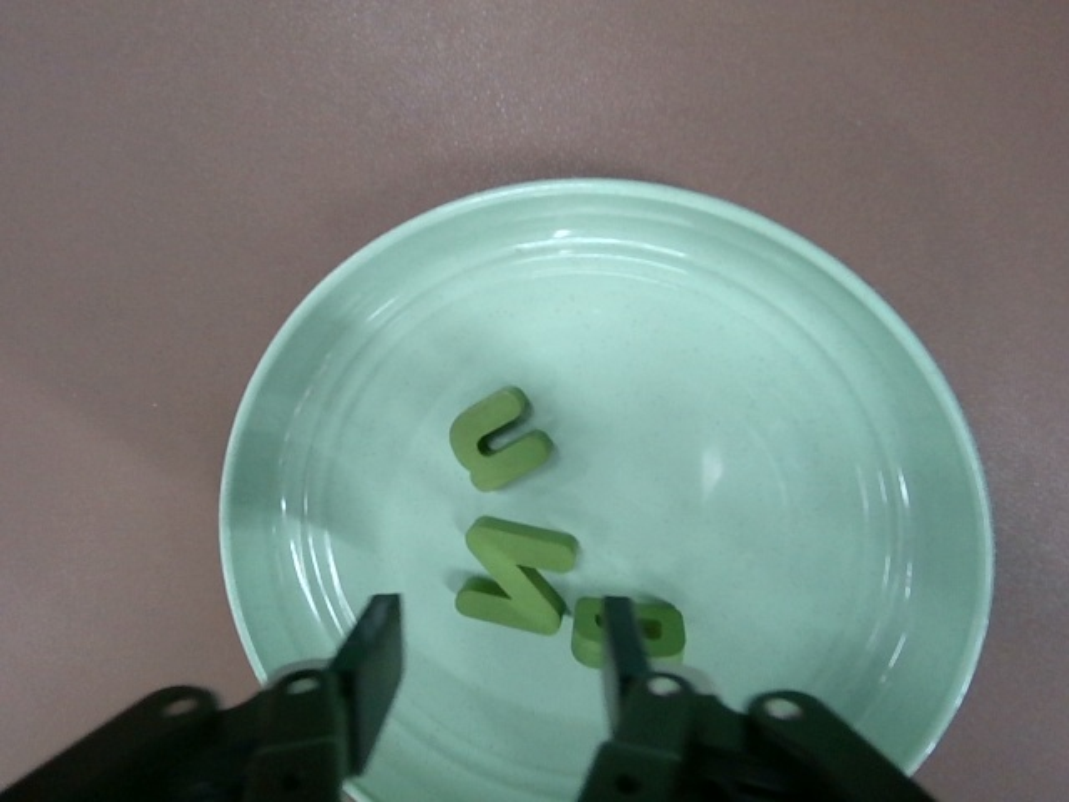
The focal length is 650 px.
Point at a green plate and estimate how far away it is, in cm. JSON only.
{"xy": [835, 368], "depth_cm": 16.2}
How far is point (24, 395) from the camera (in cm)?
21.0
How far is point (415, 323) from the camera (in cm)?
17.6
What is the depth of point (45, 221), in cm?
19.5
